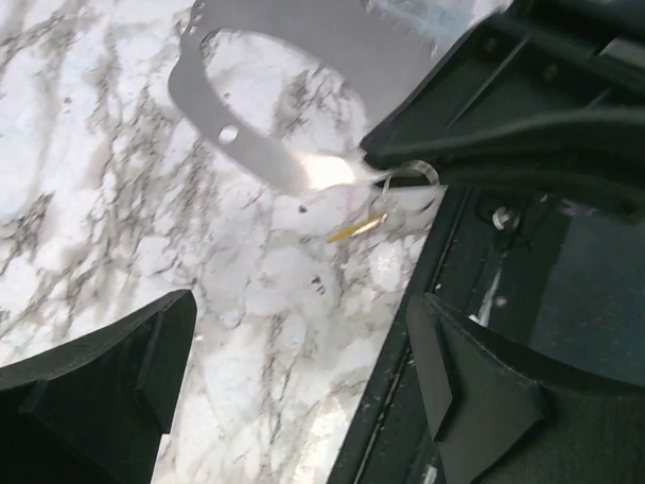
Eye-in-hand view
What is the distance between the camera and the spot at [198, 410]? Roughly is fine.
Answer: About 40 centimeters from the camera.
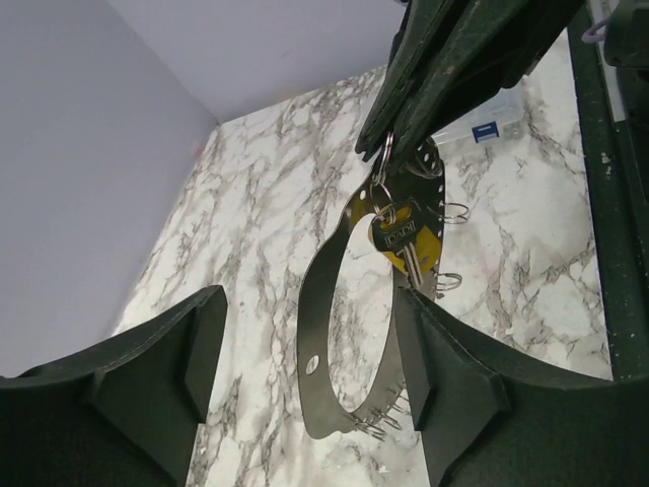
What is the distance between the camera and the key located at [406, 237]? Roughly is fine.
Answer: About 17 centimeters from the camera.
